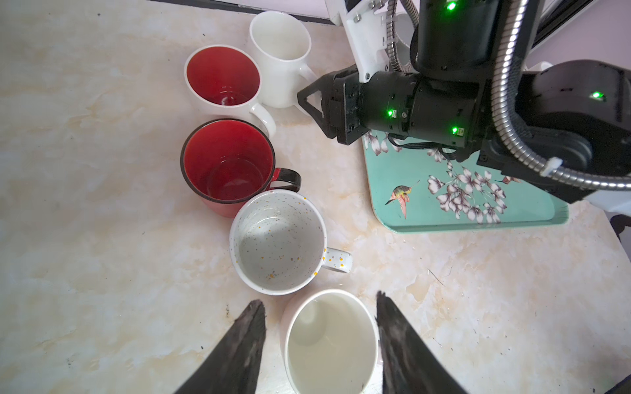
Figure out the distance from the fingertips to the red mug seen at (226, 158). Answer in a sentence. The fingertips are 24.5 cm from the red mug seen at (226, 158).
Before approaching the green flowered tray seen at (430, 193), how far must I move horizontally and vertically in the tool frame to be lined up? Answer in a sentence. In the tool frame, pointing the fingers straight at the green flowered tray seen at (430, 193) calls for a shift of 19.3 cm right and 9.1 cm down.
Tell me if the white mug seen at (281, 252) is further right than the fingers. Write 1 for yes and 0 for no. 0
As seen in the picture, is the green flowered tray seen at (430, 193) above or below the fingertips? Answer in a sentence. The green flowered tray seen at (430, 193) appears above the fingertips in the picture.
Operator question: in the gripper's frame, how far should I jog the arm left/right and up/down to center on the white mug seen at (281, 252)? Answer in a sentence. To line the gripper up with the white mug seen at (281, 252) in its own frame, it should move 4.8 cm left and 11.2 cm down.
